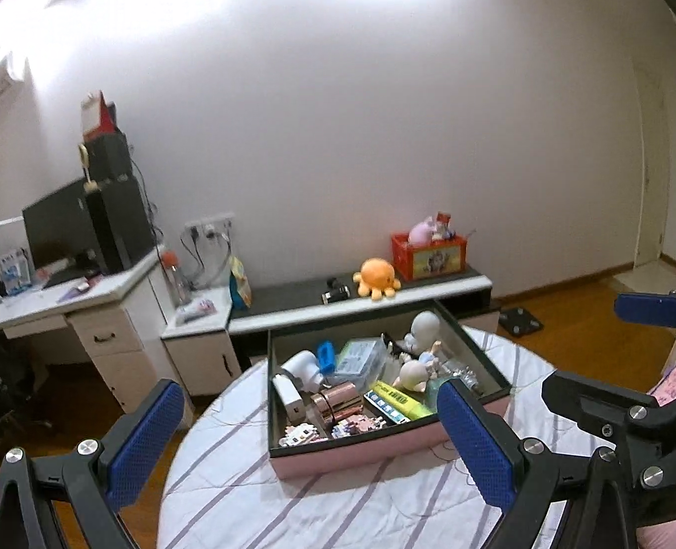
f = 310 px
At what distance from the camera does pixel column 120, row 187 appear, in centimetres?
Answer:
99.2 cm
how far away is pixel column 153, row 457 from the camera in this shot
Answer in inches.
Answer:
2.8 in
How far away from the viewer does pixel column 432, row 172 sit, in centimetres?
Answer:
143.5 cm
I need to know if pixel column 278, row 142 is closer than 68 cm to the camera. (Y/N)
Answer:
N
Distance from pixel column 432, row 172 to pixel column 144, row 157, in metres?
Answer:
1.397 m
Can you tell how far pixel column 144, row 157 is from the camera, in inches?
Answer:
45.6 in
